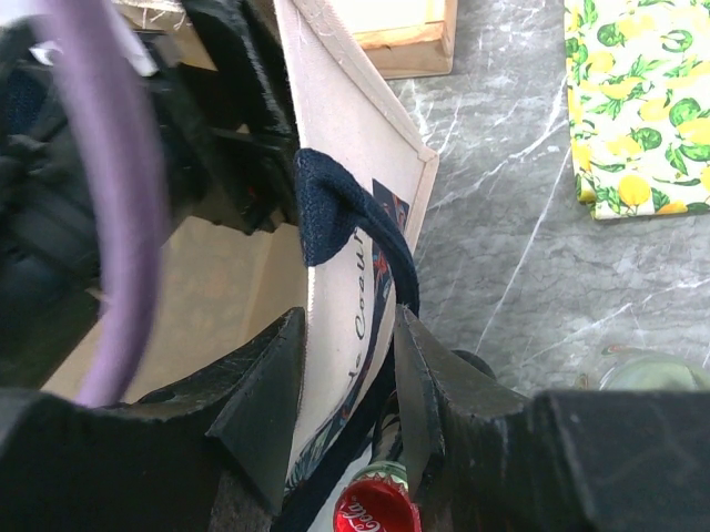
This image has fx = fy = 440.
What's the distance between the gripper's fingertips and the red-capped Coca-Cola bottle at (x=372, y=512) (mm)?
60mm
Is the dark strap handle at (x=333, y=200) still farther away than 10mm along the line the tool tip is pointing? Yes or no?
yes
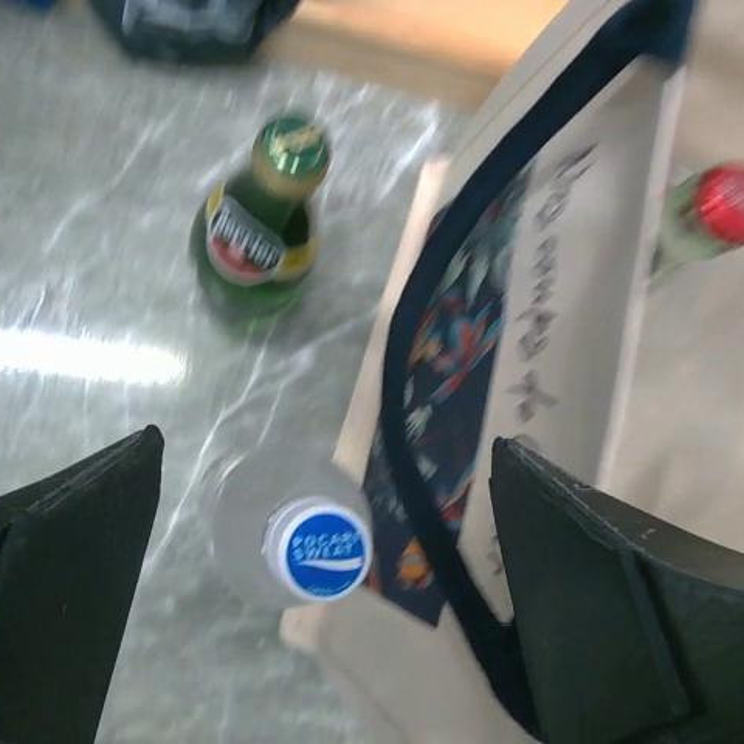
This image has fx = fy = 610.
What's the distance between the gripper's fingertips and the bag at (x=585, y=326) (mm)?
106mm
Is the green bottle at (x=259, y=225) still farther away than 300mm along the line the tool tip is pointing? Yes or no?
no
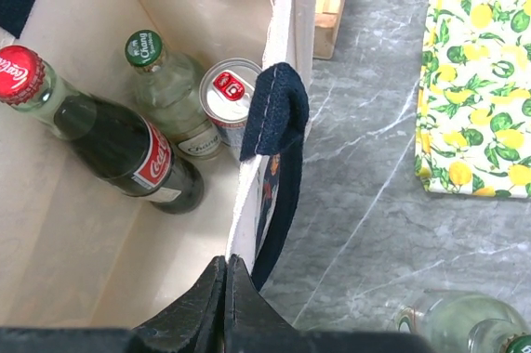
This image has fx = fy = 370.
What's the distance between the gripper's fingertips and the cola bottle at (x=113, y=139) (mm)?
132mm
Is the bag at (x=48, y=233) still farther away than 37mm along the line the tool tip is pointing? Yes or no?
yes
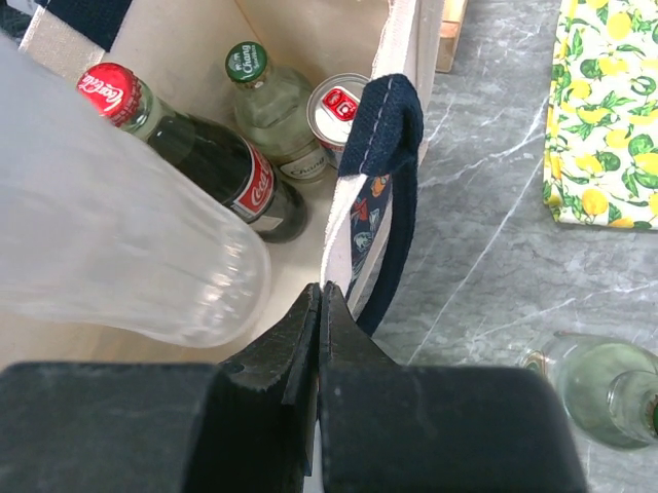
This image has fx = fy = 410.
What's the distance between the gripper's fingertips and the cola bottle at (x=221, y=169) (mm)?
124mm
